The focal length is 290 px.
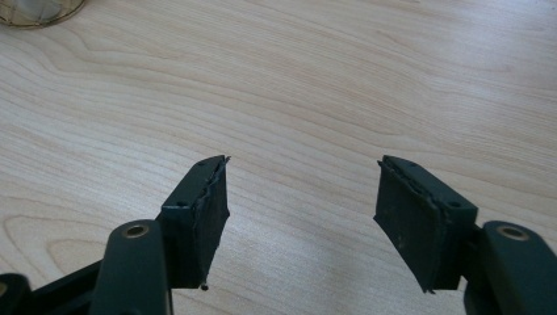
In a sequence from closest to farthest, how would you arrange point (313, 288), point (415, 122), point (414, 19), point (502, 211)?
1. point (313, 288)
2. point (502, 211)
3. point (415, 122)
4. point (414, 19)

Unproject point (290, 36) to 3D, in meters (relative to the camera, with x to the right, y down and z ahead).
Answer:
(0.010, -0.092, 0.217)

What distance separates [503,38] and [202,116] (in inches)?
9.28

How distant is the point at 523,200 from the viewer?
148 millimetres

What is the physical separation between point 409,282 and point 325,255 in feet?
0.126

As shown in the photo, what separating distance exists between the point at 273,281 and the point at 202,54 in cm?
15.9

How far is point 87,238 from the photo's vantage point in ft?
0.440

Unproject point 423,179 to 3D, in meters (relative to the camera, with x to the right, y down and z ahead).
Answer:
(0.042, 0.006, 0.082)

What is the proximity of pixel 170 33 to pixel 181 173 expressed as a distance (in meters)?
0.125

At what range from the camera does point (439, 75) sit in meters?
0.197

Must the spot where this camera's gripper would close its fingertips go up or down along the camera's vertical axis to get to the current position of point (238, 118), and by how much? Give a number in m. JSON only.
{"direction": "up", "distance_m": 0.030}

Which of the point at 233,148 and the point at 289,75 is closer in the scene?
the point at 233,148

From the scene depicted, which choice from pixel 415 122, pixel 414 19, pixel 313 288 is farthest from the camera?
pixel 414 19

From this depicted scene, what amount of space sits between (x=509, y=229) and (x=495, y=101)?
0.157 metres

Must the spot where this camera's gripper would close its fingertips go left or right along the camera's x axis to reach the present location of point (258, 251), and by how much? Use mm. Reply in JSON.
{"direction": "left", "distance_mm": 18}

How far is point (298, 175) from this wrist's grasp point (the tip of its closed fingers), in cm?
4.2

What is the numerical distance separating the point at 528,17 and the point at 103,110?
333mm

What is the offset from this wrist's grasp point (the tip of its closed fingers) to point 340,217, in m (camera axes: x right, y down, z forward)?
(0.022, 0.023, 0.029)

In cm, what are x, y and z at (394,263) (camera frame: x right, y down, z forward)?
(5.4, 4.9, 13.1)

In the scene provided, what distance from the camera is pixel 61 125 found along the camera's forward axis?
0.553 feet

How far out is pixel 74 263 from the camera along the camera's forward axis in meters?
0.128

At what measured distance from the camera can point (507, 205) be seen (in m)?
0.147

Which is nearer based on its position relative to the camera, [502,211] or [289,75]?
[502,211]

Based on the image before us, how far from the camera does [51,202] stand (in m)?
0.143

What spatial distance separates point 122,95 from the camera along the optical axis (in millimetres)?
182

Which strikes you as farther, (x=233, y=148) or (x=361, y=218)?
(x=233, y=148)

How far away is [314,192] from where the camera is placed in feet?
0.488
